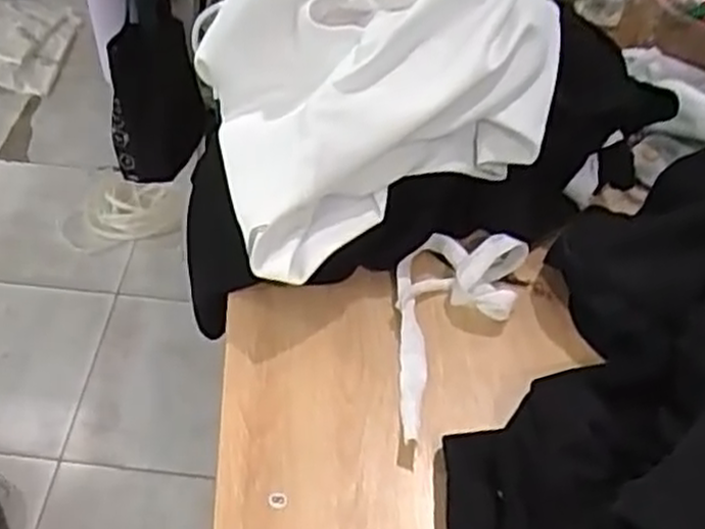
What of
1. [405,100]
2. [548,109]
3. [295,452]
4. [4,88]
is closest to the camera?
[295,452]

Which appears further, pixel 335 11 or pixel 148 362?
pixel 148 362

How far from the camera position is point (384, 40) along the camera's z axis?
2.019ft

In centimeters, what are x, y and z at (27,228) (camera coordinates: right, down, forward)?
(-70.1, -7.9, 168.4)

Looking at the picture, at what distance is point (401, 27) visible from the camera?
24.41 inches

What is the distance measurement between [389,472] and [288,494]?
6.9 cm

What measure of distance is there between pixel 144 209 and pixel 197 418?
1.730 feet

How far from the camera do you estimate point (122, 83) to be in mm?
1226

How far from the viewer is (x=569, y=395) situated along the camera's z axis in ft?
1.720

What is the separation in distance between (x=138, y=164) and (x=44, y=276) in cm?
41.3

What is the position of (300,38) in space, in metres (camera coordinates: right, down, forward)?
(-0.043, -0.182, 0.662)

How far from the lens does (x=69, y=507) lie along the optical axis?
1.222m

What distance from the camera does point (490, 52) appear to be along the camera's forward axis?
641mm

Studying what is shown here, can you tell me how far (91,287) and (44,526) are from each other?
0.546m

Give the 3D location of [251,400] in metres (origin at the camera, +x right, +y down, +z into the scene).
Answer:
(-0.069, 0.094, 0.543)

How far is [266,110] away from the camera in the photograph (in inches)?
27.43

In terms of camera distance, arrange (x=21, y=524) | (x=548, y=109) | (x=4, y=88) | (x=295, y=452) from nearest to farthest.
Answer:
(x=295, y=452) → (x=548, y=109) → (x=21, y=524) → (x=4, y=88)

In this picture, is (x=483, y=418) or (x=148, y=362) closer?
(x=483, y=418)

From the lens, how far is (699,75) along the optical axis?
32.70 inches

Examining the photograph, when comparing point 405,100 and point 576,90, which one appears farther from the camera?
point 576,90

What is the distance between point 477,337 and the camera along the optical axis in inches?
24.12

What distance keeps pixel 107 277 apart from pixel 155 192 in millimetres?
229

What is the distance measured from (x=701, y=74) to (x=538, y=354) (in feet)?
1.300
